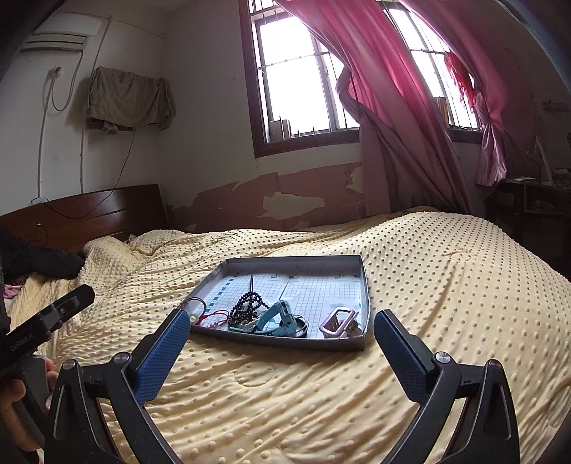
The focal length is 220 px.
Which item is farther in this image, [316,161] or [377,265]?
[316,161]

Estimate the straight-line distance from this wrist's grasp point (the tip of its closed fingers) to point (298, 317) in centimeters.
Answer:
24.4

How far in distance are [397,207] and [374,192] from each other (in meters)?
0.149

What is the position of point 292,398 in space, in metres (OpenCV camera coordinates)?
(0.012, 0.169, 0.207)

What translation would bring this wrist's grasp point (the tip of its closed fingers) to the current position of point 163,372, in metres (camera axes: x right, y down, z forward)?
(-0.053, 0.017, -0.055)

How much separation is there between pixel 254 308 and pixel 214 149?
4.293ft

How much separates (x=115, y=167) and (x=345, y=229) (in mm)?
1521

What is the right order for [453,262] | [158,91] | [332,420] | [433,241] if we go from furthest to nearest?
[158,91], [433,241], [453,262], [332,420]

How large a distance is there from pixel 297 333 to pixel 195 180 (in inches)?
56.42

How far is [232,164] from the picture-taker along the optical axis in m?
1.329

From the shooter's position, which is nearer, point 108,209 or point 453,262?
point 453,262

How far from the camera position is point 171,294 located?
1.571ft

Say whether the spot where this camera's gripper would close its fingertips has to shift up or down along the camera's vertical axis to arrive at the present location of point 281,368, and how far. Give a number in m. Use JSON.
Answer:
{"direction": "down", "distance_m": 0.124}

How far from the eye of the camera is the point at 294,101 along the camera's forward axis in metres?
1.204

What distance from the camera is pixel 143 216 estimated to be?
1346 mm

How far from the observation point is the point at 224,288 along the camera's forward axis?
49.2 centimetres

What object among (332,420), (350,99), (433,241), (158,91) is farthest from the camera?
(158,91)

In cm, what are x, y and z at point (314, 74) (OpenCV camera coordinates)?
(21.8, -115.0, 110.0)

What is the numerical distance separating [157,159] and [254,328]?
5.697ft

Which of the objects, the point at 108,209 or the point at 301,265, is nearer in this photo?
the point at 301,265

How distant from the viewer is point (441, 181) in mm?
857

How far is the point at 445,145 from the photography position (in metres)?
0.758

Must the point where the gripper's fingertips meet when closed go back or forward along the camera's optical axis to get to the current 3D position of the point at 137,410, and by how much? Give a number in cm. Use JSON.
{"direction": "back", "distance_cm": 8.9}

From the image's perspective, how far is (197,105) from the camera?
1.282 meters

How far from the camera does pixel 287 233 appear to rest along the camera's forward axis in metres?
0.857

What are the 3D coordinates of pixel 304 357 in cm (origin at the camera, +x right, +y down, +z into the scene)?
(3.1, 15.0, 27.7)

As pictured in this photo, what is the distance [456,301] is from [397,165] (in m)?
0.943
